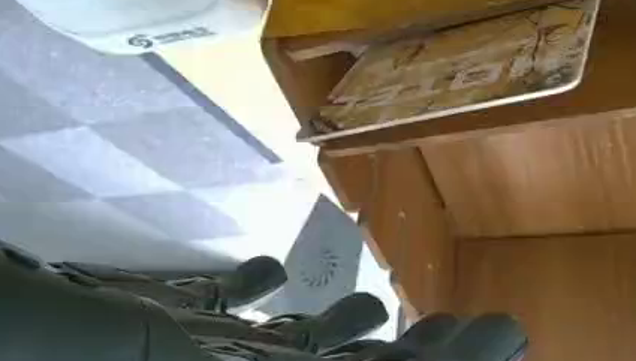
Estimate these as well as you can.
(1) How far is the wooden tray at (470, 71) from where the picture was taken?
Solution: approx. 12 cm
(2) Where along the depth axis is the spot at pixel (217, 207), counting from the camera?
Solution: approx. 257 cm
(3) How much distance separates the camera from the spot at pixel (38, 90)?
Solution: approx. 198 cm
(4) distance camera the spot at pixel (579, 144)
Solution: approx. 20 cm
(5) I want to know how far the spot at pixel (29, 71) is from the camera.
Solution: approx. 190 cm
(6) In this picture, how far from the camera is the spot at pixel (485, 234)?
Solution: approx. 24 cm
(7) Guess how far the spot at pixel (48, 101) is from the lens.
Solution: approx. 204 cm
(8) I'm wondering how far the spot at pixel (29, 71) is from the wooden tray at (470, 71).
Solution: approx. 199 cm
